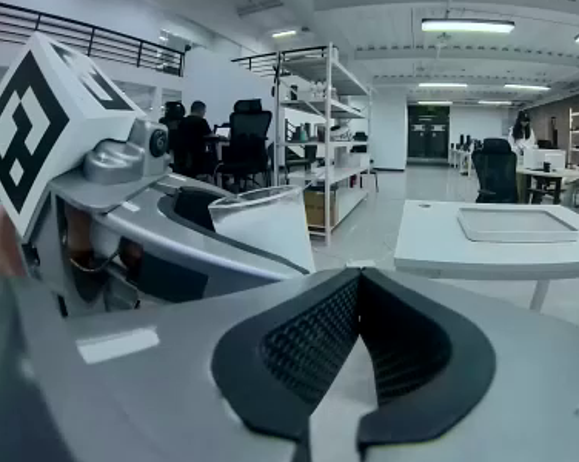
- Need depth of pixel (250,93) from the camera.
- Around 5.831 metres
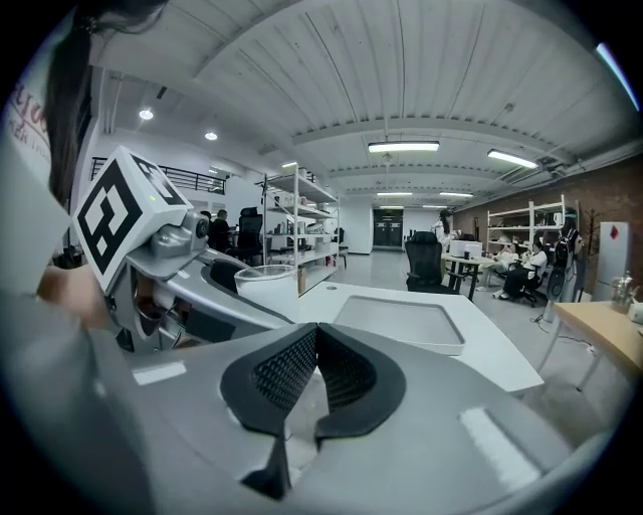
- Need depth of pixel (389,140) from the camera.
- Around 2.175 metres
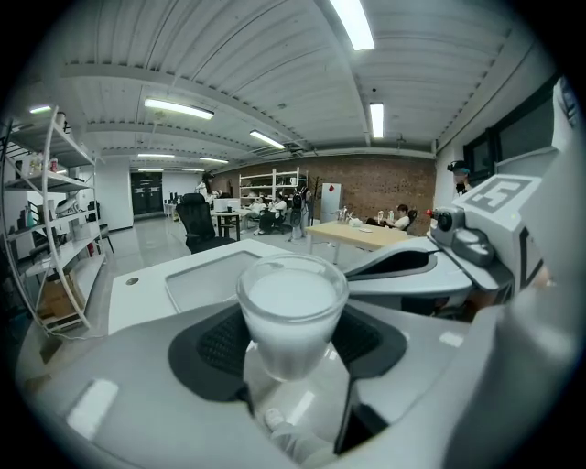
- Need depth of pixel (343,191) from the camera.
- Around 3.672 metres
